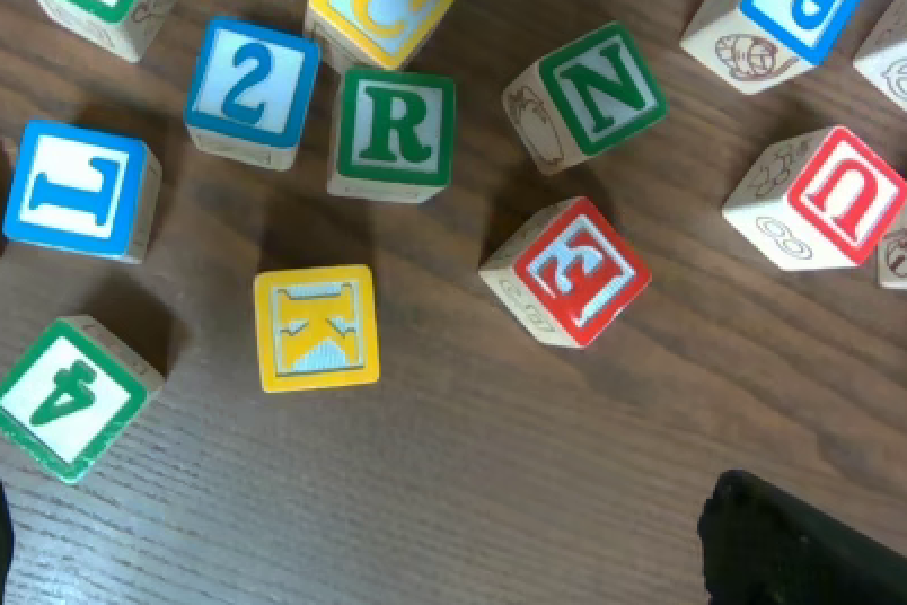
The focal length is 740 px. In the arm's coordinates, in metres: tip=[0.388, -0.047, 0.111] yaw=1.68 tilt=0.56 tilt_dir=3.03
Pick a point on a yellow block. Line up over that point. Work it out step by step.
Yellow block: pixel (316, 337)
Going straight down, the gripper lands at: (288, 409)
Gap right in the image ~ 0.005 m
Gap up in the image ~ 0.021 m
Image right, in the arm's axes = (cos(yaw), sin(yaw)) = (cos(1.68), sin(1.68)) = (-0.109, 0.994)
Image up, in the arm's axes = (-sin(yaw), cos(yaw)) = (-0.994, -0.109)
Move = gap right * image right + gap up * image up = 0.005 * (-0.109, 0.994) + 0.021 * (-0.994, -0.109) = (-0.021, 0.003) m
New position = tip + move = (0.388, -0.047) + (-0.021, 0.003) = (0.367, -0.044) m
Length of the move = sqrt((-0.021)**2 + 0.003**2) = 0.021 m
Lined up before moving (within 0.02 m)? 0.021 >= 0.02, so no
